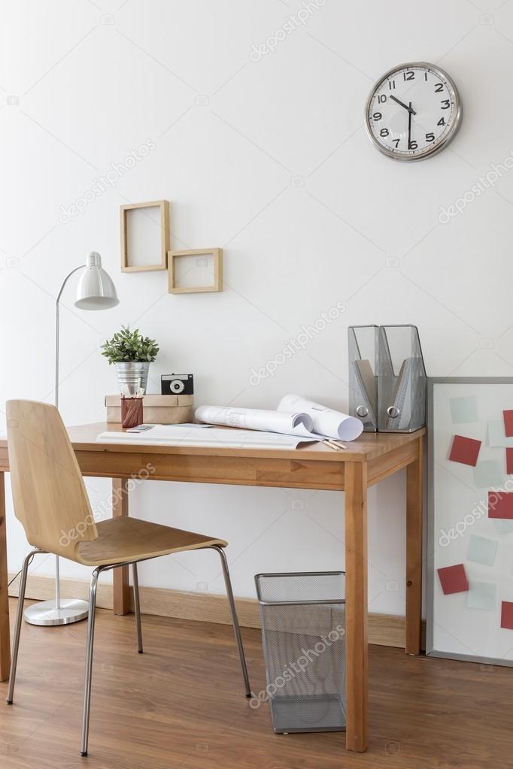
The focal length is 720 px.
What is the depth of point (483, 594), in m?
2.148
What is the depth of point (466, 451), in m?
2.178
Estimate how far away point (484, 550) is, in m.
2.158
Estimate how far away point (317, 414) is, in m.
1.860
